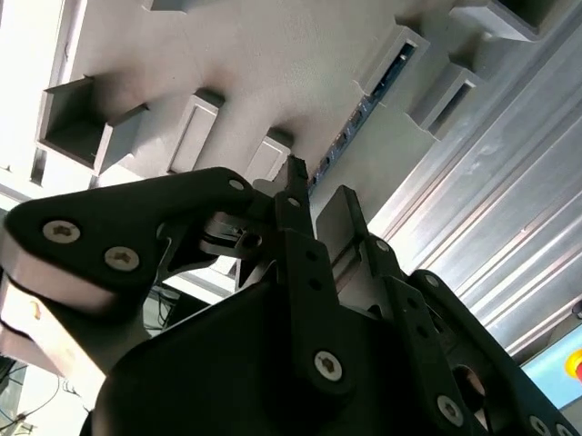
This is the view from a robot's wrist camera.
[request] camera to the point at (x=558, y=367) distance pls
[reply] 268 mm
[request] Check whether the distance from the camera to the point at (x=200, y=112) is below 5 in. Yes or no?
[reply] No
